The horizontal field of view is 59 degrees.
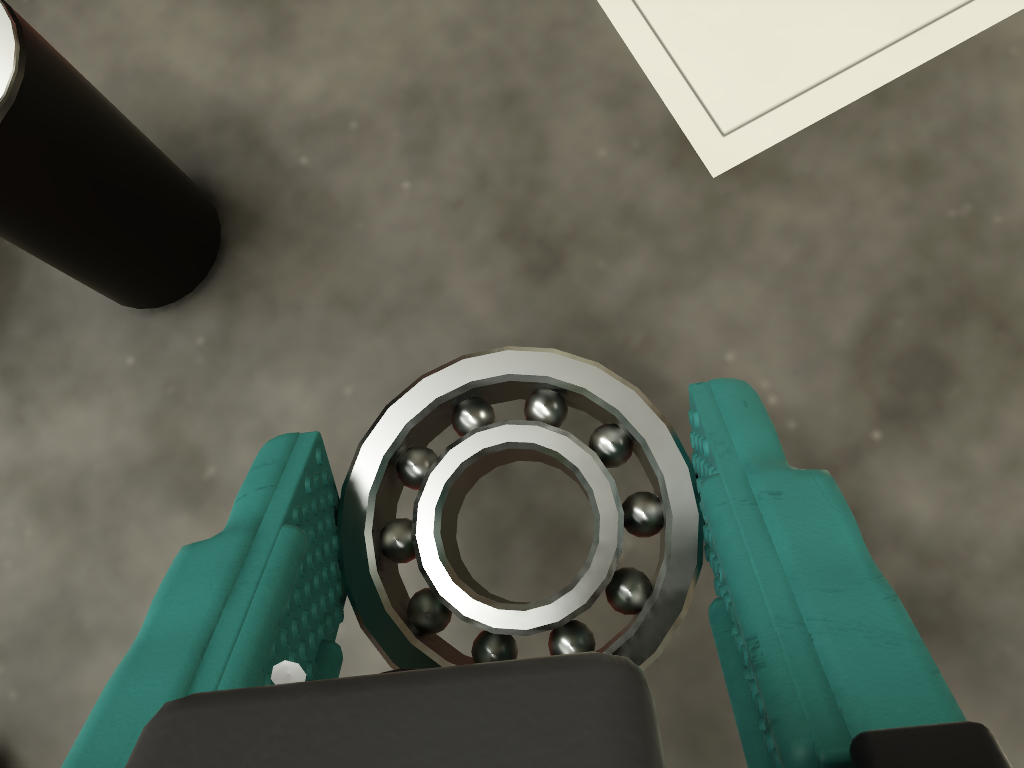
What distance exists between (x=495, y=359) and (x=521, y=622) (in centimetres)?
4.4

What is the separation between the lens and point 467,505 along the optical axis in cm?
23.0

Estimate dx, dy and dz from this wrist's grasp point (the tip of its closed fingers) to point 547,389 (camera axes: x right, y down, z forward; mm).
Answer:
(6, -15, 4)

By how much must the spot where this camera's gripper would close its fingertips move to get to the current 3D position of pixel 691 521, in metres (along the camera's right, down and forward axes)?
(0.029, 0.007, -0.010)

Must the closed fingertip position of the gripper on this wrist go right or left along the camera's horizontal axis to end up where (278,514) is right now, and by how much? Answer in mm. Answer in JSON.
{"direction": "left", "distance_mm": 34}

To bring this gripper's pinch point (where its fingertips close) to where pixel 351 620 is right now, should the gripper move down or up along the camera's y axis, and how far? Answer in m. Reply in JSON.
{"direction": "down", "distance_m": 0.043}

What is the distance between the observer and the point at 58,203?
19.0 centimetres

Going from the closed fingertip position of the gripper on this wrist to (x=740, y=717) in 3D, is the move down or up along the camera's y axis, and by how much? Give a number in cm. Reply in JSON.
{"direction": "down", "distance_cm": 2.7}

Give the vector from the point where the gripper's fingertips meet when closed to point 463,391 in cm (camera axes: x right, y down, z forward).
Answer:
(-0.9, -1.5, 0.0)

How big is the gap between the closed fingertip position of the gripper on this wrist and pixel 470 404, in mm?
15

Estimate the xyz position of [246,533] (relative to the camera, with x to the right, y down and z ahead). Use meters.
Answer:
(-0.037, 0.021, 0.127)

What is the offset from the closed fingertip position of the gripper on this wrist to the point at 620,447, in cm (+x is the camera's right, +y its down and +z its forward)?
(1.8, -0.5, -0.1)

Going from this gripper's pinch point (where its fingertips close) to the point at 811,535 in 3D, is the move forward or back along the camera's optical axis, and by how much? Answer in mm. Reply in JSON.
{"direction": "back", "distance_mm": 49}

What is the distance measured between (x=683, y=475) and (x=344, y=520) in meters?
0.057

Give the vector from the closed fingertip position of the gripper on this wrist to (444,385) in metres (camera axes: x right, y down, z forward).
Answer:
(-0.012, -0.016, -0.001)

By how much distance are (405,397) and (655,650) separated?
59mm

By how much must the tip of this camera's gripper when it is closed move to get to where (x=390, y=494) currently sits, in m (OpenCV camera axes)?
(-0.022, 0.004, 0.006)

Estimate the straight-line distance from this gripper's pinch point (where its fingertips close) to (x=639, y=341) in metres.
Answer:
0.087

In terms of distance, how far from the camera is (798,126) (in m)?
0.242

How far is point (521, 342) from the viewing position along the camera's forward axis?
0.779 feet
